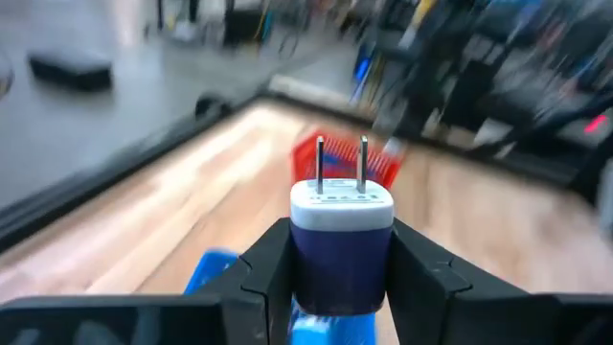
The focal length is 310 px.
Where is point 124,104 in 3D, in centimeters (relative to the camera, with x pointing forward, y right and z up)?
(238.0, -142.5, 54.4)

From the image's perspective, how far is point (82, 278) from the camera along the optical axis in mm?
295

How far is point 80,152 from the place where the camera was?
1.808 meters

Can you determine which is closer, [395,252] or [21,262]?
[395,252]

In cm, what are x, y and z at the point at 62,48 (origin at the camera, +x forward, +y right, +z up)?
(307.0, -246.9, 127.1)

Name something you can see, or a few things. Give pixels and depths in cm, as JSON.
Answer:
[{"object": "small plug-in charger", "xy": [341, 235], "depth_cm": 8.4}]

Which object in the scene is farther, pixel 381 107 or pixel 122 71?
pixel 122 71

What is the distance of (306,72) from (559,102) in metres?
3.172

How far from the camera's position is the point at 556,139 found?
2.624 ft

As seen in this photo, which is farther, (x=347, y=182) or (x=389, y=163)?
(x=389, y=163)

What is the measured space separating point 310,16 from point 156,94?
3.558 m

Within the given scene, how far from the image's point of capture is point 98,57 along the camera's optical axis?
3070 millimetres

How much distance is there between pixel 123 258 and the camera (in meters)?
0.322

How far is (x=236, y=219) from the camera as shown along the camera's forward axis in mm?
398

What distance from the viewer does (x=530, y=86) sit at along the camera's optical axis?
1005 mm

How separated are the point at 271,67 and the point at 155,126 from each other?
6.483 ft

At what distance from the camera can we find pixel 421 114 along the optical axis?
66.6cm

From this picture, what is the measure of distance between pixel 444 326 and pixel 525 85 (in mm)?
1204
